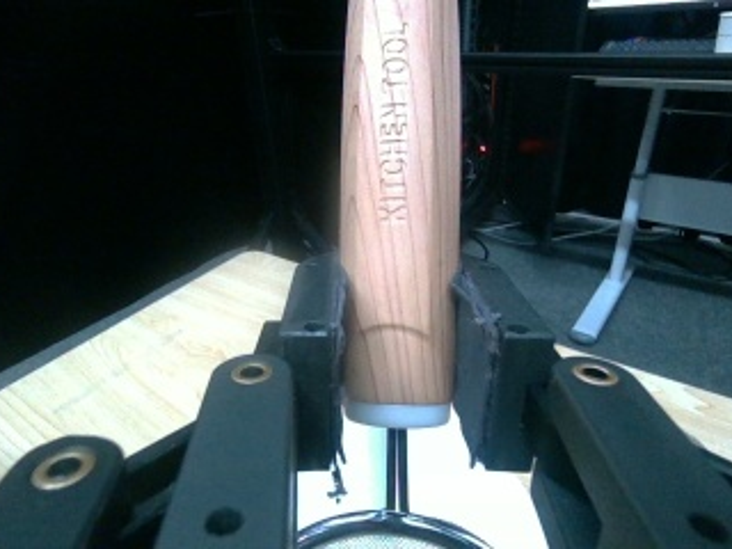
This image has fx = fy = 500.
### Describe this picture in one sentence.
A black two-jaw gripper holds a kitchen tool by its wooden handle above a light wood tabletop, with a dark room and a desk in the background.

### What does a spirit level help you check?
Whether a surface is level

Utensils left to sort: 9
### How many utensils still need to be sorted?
9 utensils

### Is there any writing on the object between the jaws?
Yes, there are words engraved on it.

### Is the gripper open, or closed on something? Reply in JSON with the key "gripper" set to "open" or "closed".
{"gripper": "closed"}

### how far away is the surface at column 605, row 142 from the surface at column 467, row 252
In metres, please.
0.64 m

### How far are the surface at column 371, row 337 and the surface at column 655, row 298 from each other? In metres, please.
1.73 m

